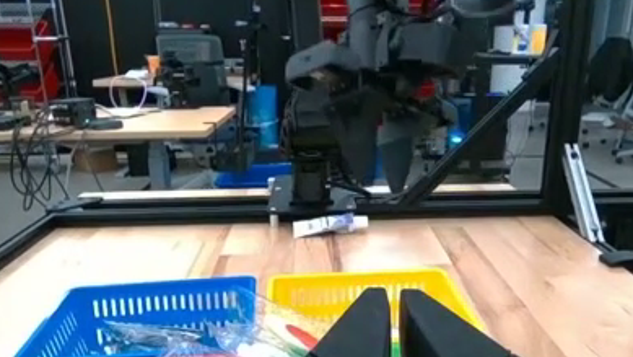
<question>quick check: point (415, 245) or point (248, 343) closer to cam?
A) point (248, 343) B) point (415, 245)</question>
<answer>A)</answer>
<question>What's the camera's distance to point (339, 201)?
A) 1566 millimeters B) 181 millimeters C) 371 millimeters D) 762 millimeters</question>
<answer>D)</answer>
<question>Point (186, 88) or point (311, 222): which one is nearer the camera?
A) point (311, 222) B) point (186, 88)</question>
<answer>A)</answer>
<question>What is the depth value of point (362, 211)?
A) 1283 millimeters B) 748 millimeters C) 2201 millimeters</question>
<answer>B)</answer>
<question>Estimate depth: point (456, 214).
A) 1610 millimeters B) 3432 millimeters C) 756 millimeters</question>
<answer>C)</answer>
